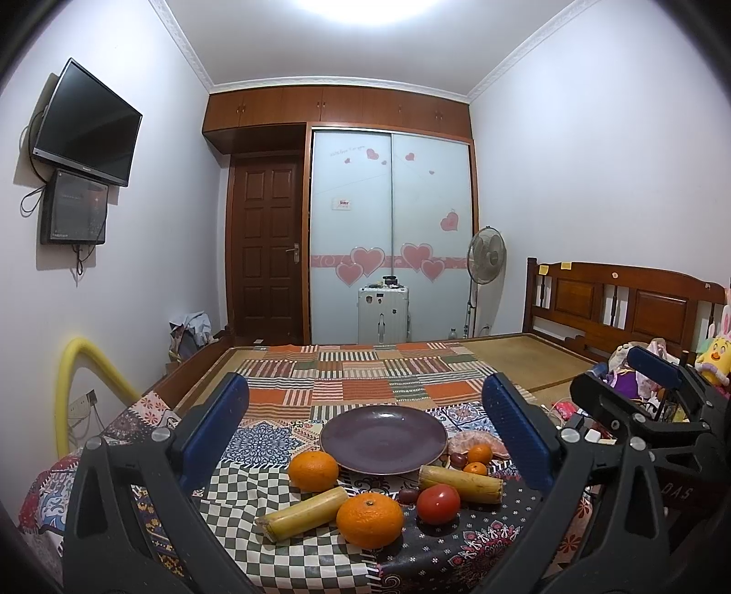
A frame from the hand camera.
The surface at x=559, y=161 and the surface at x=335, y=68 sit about 1.97 m from each other.
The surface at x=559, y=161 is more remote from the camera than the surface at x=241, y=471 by 0.98 m.
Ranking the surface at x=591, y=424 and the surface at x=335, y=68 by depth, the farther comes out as the surface at x=335, y=68.
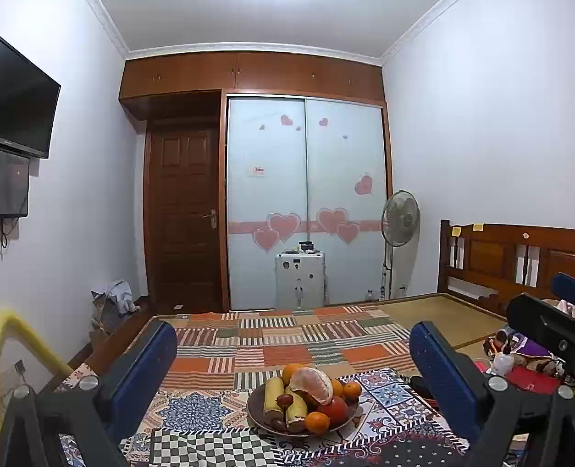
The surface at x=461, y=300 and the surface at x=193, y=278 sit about 2.53 m from each other.
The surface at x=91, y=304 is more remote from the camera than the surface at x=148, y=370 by 1.56 m.
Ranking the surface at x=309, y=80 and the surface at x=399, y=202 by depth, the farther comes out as the surface at x=309, y=80.
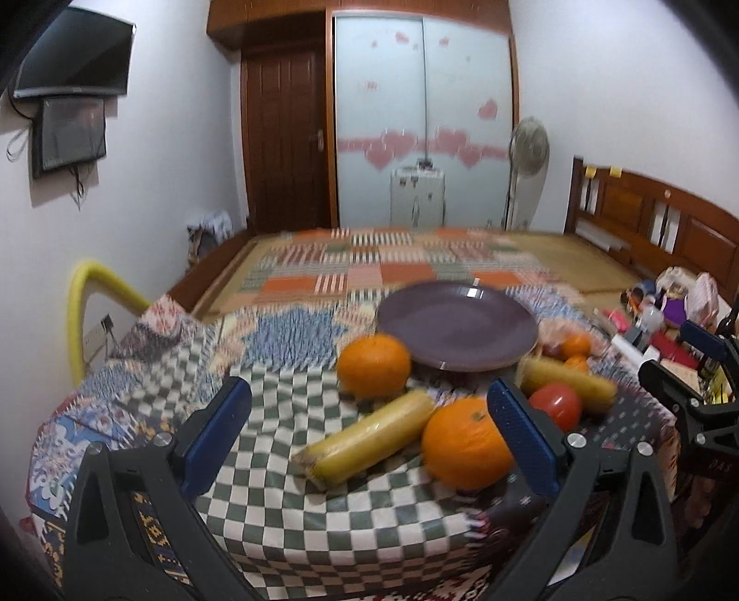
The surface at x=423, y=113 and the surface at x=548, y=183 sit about 1.07 m from each other.
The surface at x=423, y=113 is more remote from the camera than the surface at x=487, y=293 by 1.44 m.
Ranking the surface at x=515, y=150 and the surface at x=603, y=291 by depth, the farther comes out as the surface at x=515, y=150.
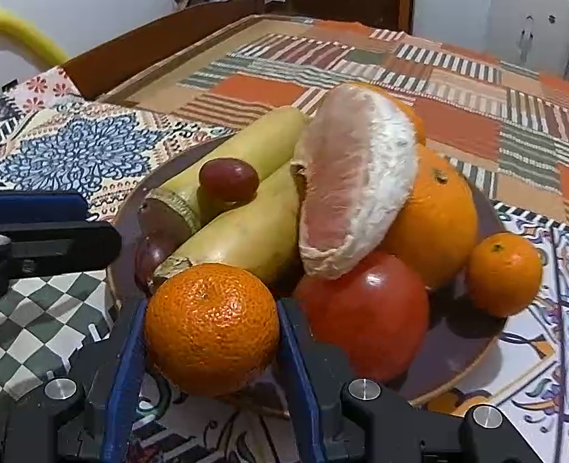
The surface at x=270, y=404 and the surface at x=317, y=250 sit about 0.05 m from each other.
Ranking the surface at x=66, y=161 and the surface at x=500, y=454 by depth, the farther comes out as the surface at x=66, y=161.
